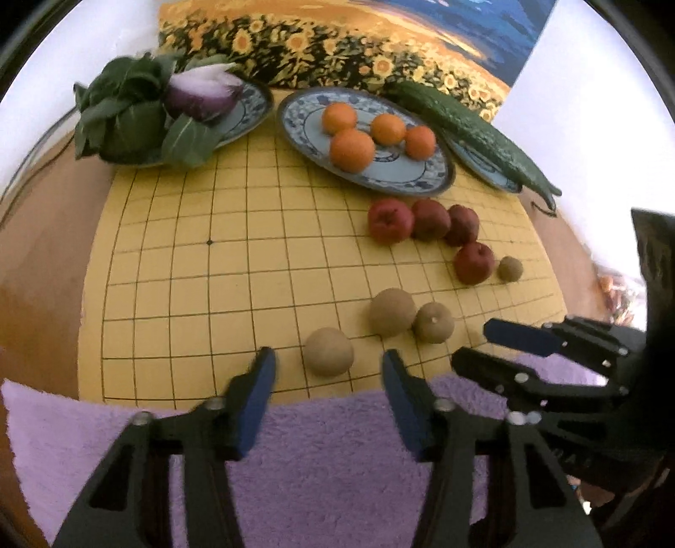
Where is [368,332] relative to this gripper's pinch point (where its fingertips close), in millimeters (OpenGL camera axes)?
(25, 9, -17)

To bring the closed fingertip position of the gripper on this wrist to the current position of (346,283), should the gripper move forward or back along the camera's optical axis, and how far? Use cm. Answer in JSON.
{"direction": "forward", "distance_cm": 2.6}

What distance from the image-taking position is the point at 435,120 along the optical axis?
0.24 metres

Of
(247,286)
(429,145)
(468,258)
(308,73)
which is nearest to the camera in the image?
(247,286)

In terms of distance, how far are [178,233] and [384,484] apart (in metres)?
0.19

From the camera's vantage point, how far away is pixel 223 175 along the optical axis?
167 mm

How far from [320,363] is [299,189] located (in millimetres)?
123

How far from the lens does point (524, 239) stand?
0.780 ft

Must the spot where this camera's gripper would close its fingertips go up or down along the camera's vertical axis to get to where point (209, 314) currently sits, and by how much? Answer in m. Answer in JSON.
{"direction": "up", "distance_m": 0.020}

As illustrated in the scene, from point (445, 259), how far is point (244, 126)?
19.8 cm

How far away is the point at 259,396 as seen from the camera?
0.289 ft

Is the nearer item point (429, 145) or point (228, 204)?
point (228, 204)

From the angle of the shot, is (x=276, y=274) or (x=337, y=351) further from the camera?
(x=276, y=274)

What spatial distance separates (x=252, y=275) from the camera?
0.14 metres

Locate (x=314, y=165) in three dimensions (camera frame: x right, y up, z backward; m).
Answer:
(-0.009, 0.098, -0.191)

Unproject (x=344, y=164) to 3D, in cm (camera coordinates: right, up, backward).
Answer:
(1.3, 9.0, -17.3)

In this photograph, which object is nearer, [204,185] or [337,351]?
[337,351]

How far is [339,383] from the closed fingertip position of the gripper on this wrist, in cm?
1.8

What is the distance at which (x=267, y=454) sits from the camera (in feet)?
0.34

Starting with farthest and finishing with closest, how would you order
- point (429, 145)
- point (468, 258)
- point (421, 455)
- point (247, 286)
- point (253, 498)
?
point (429, 145) > point (468, 258) > point (247, 286) > point (253, 498) > point (421, 455)

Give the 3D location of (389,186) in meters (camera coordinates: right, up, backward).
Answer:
(0.049, 0.079, -0.186)

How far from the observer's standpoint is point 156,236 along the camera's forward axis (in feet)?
0.45

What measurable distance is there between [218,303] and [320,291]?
59mm

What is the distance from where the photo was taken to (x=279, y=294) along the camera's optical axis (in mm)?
143

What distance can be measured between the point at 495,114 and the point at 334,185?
0.36m

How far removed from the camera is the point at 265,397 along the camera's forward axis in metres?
0.09

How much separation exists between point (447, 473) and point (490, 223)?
0.25 metres
